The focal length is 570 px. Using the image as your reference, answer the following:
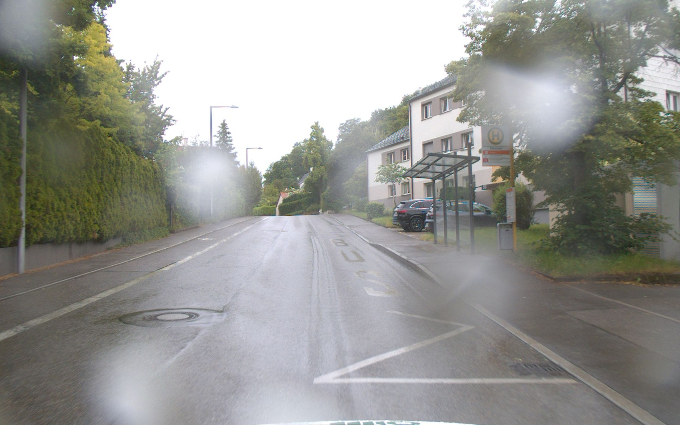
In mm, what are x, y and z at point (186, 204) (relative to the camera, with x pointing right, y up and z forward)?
(-8564, 225, 30698)

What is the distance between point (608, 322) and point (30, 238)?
12099mm

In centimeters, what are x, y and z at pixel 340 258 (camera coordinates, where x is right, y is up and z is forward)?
(-16, -137, 1680)

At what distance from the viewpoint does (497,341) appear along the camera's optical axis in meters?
6.64

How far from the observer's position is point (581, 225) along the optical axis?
12268 millimetres

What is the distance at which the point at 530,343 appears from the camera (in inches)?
258

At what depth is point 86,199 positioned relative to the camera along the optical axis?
16.1 metres

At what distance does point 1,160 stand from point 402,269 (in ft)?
30.2

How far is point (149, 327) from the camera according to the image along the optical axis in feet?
24.2

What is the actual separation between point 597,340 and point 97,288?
8754mm

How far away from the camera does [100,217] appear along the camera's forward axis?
1705cm

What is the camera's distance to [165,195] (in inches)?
1027

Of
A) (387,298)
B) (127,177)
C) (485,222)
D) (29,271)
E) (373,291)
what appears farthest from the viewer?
(485,222)

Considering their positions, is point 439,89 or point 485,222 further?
point 439,89

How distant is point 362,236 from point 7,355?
71.6ft

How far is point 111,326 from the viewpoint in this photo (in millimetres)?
7417

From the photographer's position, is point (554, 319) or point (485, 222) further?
point (485, 222)

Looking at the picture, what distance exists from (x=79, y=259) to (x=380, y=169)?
1531 inches

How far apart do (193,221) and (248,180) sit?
114 ft

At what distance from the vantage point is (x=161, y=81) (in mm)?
41022

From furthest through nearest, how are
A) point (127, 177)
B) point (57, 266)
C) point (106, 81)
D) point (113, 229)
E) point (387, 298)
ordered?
point (106, 81) → point (127, 177) → point (113, 229) → point (57, 266) → point (387, 298)

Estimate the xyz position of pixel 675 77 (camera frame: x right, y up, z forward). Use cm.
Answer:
(1664, 633, 2880)

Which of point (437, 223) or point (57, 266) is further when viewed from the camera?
point (437, 223)
